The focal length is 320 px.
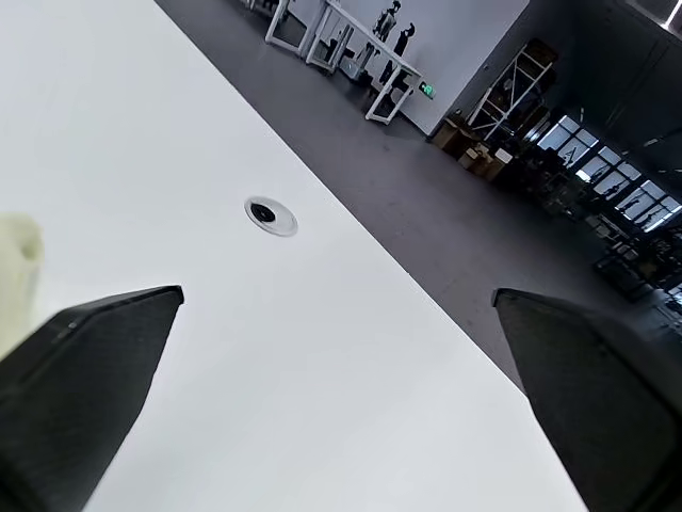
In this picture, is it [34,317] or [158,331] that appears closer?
[158,331]

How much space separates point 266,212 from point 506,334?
0.977 feet

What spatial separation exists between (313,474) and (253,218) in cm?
23.5

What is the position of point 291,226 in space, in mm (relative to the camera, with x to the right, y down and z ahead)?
(-54, -53, 355)

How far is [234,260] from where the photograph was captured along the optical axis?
0.918ft

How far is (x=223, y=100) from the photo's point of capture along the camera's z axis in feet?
1.543

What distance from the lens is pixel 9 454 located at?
43 mm

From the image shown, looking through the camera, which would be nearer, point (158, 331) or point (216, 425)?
point (158, 331)

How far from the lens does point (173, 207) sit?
284mm

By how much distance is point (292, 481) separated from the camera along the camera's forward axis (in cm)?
18.7

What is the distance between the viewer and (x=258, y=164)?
405 millimetres

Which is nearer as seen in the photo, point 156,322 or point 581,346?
point 581,346

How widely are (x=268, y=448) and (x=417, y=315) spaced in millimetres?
226

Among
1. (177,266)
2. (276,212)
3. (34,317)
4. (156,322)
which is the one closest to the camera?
(156,322)

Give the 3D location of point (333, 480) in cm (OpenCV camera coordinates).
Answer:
(-0.4, 12.7, 20.0)

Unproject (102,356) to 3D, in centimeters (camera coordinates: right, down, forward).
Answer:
(-4.7, 1.6, 6.4)

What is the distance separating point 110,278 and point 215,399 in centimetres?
10.6

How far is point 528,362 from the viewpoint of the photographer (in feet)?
0.270

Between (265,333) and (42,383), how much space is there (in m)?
0.200

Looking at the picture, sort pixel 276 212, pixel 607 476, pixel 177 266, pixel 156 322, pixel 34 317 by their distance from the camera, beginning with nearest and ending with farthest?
pixel 607 476, pixel 156 322, pixel 34 317, pixel 177 266, pixel 276 212

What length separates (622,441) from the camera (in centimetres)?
5.2

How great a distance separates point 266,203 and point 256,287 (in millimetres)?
127

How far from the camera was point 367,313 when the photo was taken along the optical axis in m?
0.326
